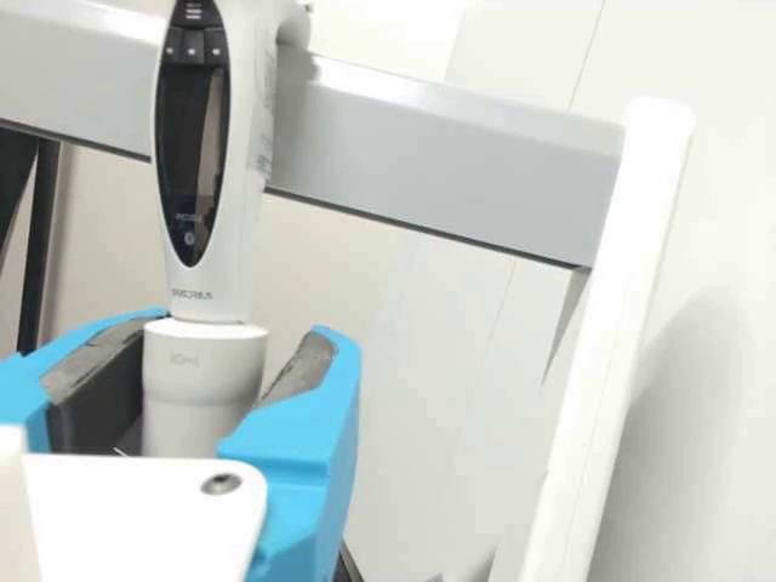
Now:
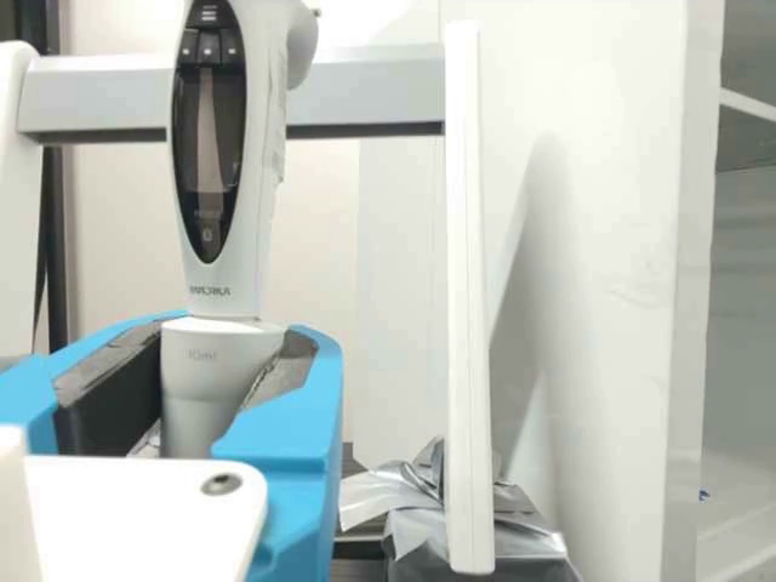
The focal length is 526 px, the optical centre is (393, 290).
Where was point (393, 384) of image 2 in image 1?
[395, 458]
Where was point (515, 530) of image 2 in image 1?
out of view
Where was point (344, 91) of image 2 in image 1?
[442, 173]
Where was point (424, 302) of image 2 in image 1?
[462, 394]
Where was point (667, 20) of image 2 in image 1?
out of view
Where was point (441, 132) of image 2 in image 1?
[577, 271]
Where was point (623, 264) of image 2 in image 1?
out of view
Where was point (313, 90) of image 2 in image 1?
[391, 157]
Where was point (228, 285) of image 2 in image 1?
moved
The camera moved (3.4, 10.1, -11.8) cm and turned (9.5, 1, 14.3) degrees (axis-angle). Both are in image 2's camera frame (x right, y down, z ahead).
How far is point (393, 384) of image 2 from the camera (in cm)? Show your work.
Match in image 1: (395, 458)
Lens distortion: small
Corrected for the turn = (395, 458) rotated by (-9.5, -1, -14.3) degrees = (441, 554)
Shift in y = 554 - 384 = 170 px
Pixels from centre = 554 - 290 = 264 px
Depth = (focal length × move down - pixels from centre × move ahead) / shift = (526 × 10.1 - 264 × (-11.8)) / 170 = (5312.6 - (-3115.2)) / 170 = 8427.8 / 170 = 49.6 cm
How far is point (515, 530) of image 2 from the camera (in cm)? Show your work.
Match in image 1: out of view, so can't triangulate
Depth by eye ≈ 28.1 cm
